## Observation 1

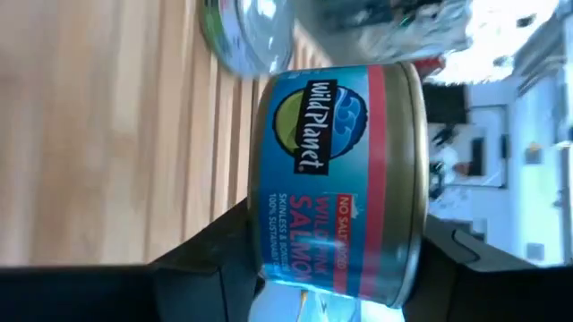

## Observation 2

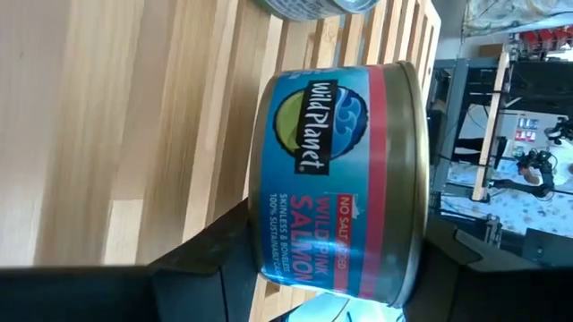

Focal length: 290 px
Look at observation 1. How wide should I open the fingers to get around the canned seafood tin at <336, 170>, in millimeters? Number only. 44
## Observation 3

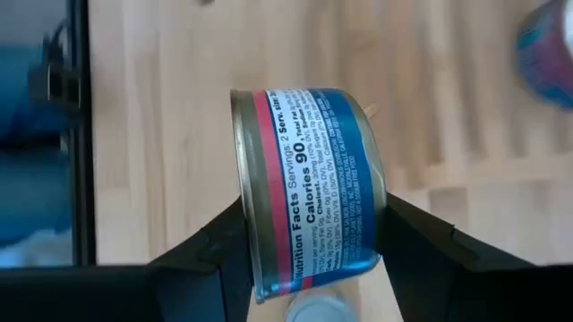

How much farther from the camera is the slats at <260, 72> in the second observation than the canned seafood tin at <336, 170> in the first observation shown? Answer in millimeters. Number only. 59
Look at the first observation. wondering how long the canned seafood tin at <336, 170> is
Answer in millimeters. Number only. 64
